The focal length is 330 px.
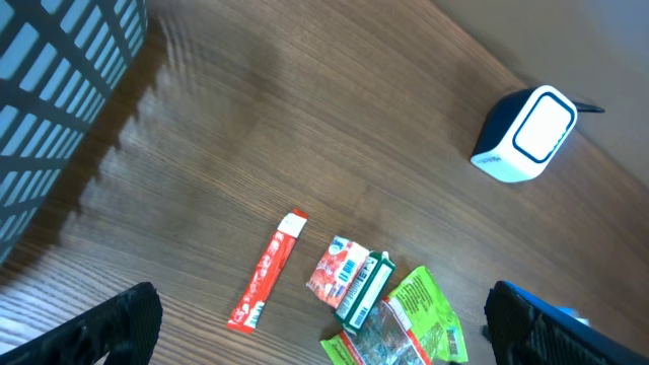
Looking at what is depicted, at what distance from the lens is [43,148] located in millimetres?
222

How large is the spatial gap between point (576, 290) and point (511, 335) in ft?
2.14

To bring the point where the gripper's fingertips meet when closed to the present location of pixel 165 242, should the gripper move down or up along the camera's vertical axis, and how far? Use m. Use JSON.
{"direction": "down", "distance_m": 0.031}

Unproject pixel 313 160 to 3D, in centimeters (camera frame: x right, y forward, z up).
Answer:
(-1.4, 41.1, 2.8)

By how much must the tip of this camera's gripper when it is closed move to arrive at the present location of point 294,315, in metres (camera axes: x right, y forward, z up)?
(-0.037, 0.307, -0.129)

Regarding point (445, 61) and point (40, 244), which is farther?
point (445, 61)

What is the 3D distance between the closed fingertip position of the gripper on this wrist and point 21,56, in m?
0.18

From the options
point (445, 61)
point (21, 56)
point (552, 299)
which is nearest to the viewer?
point (21, 56)

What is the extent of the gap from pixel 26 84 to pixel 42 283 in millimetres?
245

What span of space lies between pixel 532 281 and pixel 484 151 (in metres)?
0.25

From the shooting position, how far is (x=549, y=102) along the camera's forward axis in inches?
17.04

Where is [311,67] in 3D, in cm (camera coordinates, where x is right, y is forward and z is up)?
(-1.7, 41.1, 14.4)

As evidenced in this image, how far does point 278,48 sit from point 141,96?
0.536 feet

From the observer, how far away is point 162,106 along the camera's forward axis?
0.35m

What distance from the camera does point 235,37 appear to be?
1.245ft

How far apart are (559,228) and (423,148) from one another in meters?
0.31

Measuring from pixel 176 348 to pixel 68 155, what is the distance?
226mm

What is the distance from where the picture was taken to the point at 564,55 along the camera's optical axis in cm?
45.7

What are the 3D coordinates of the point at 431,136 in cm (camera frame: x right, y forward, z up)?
(15.2, 47.2, 6.7)

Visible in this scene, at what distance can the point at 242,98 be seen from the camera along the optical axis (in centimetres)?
38.2

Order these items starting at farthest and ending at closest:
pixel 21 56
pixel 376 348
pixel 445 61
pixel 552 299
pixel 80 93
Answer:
pixel 552 299 > pixel 445 61 > pixel 376 348 > pixel 80 93 > pixel 21 56

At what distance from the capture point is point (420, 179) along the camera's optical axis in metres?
0.47

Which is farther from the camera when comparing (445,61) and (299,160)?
(445,61)

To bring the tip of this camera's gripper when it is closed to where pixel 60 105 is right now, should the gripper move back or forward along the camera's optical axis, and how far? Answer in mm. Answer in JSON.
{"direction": "forward", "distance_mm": 114}

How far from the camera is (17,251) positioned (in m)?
0.31

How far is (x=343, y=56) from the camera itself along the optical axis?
42.6cm

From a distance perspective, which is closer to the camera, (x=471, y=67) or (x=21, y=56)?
(x=21, y=56)
